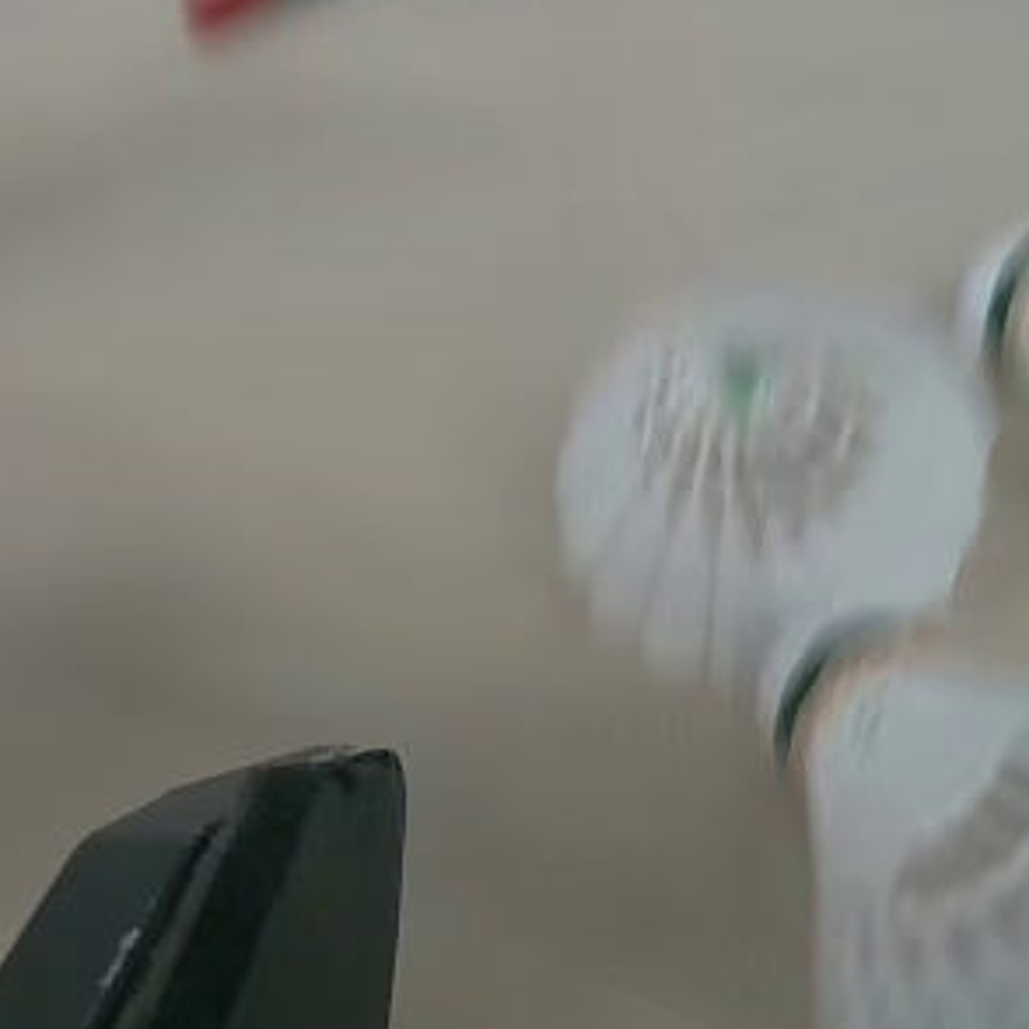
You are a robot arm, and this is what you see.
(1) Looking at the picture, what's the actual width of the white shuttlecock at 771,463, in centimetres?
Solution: 7.2 centimetres
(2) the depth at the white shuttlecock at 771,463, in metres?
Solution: 0.206 metres
